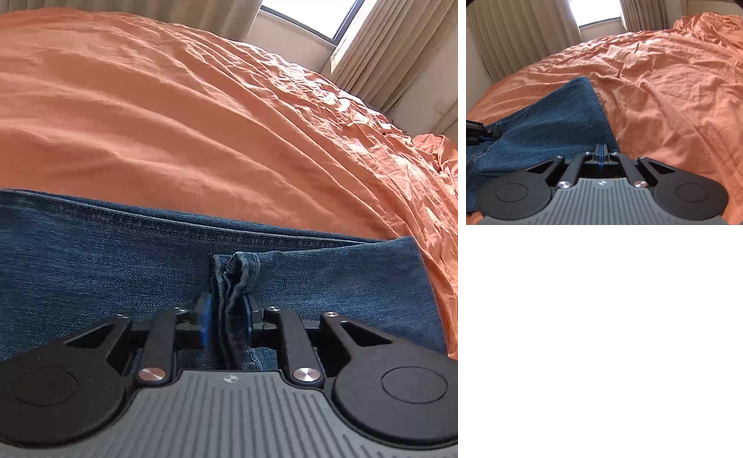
Tell me the distance between the wrinkled orange bedsheet at 665,90 and point 526,98. (in cm) Just the number.
=> 35.9
Depth reading at point 672,84, in cm? Just the number.
=> 23.0
Quick one: depth of the wrinkled orange bedsheet at 665,90, in cm? Just the number.
=> 22.0
So how far is point 554,46 from point 672,84, in cm? Just the number.
=> 152.2
Out of point 497,76 and point 546,77, which is closer in?
=> point 546,77
